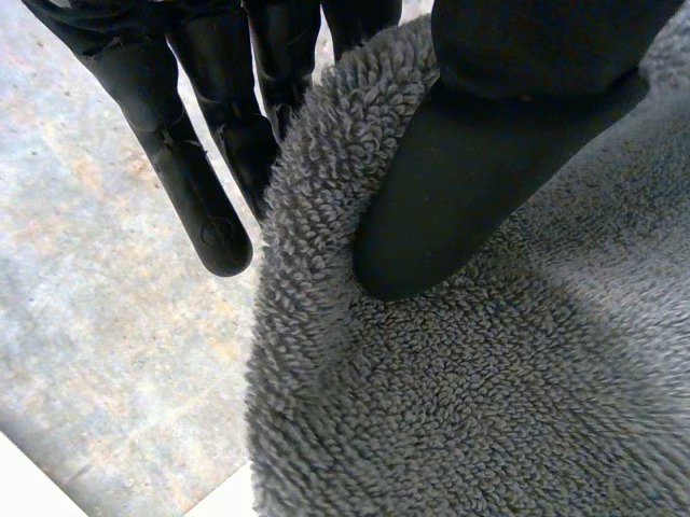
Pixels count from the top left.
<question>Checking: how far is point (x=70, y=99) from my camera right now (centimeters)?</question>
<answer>51.8</answer>
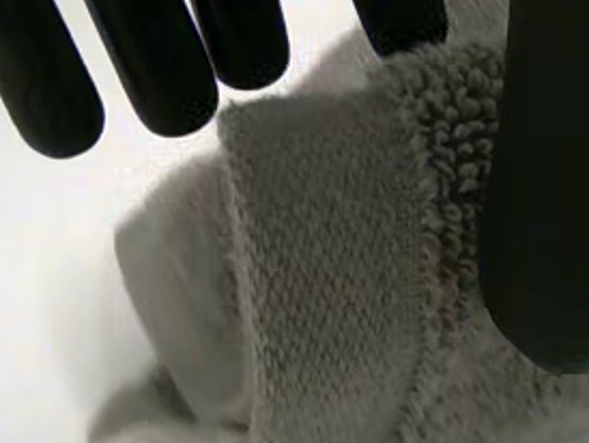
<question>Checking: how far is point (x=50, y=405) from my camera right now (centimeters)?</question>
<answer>25.7</answer>
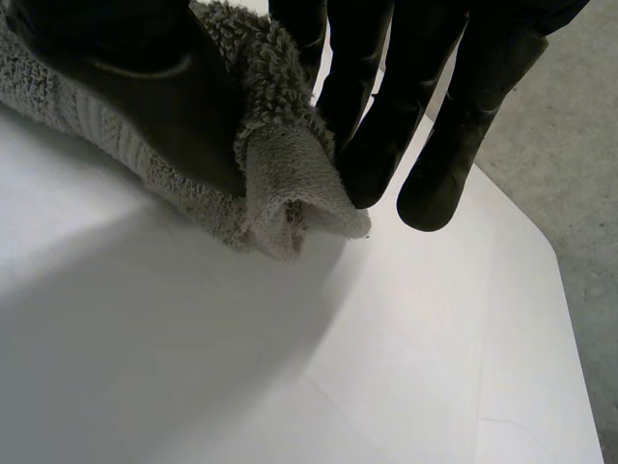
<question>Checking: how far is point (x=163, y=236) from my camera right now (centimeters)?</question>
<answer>15.8</answer>
